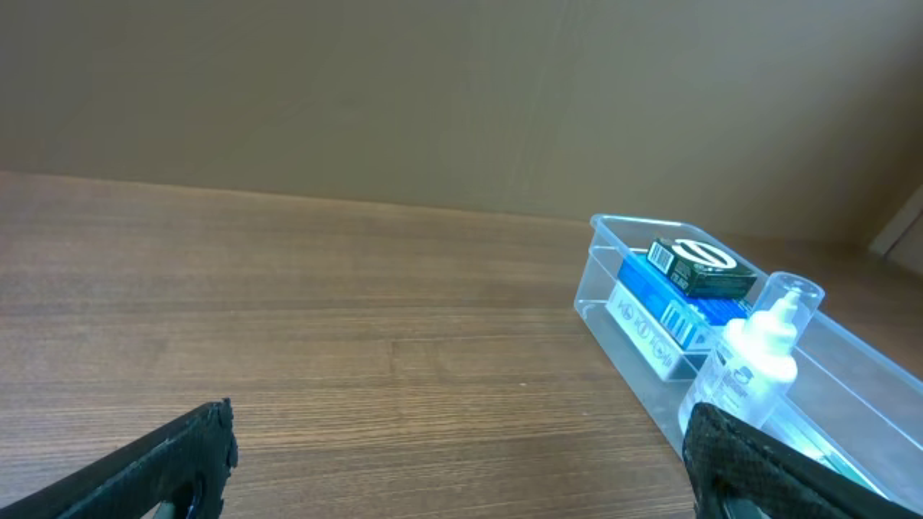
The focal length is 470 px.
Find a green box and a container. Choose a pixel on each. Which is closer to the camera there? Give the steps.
Green box: at (697, 265), depth: about 39.3 cm
Container: at (847, 415), depth: about 33.7 cm
Comparison: 33.7 < 39.3
Closer: container
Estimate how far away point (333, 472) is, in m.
0.272
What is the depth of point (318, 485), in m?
0.264
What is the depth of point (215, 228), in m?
0.483
